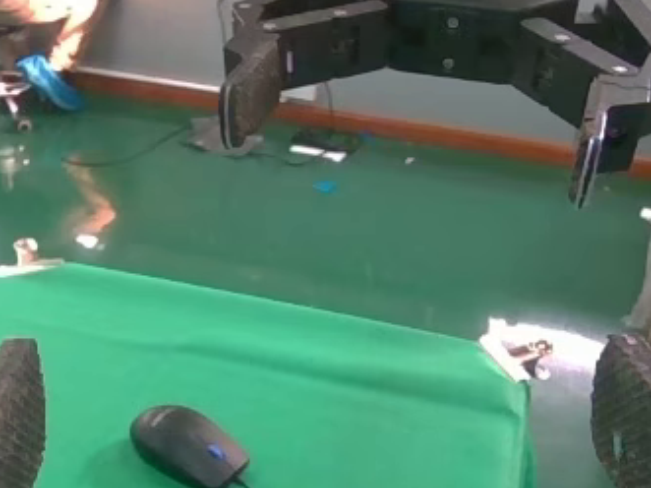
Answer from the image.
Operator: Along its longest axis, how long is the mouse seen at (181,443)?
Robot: around 97 millimeters
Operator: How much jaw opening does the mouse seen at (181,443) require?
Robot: Around 59 millimeters, I'd say.
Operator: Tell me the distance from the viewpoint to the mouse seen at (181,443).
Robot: That's 705 millimeters.
